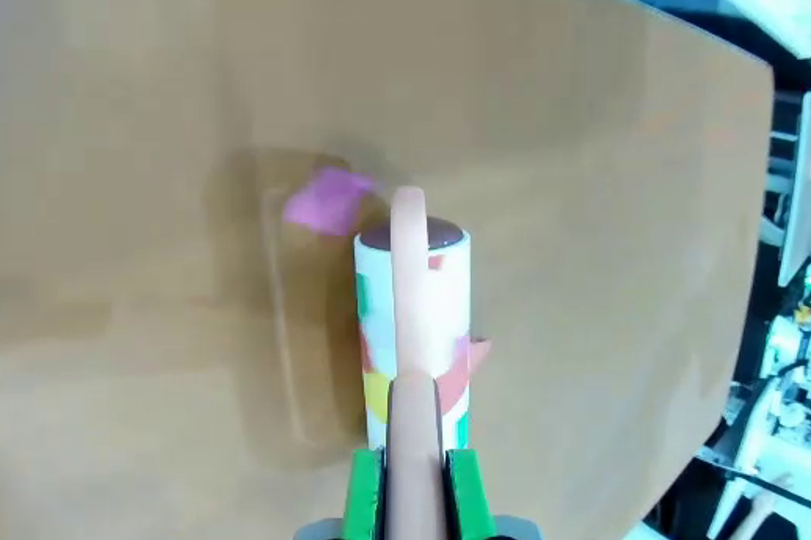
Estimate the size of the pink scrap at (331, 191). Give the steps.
True span ≈ 2.8 cm
Opposite edges: (316, 233), (341, 167)
Apparent span = √((341 − 316)² + (233 − 167)²) = 71 px
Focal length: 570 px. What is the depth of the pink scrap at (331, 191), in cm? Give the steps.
Distance = focal length × true span ÷ apparent span = 570 × 2.8 ÷ 71 = 22.5 cm
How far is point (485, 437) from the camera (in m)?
0.342
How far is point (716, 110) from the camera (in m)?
0.490
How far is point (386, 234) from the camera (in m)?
0.210
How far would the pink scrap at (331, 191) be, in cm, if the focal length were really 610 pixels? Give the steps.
Distance = focal length × true span ÷ apparent span = 610 × 2.8 ÷ 71 = 24.1 cm
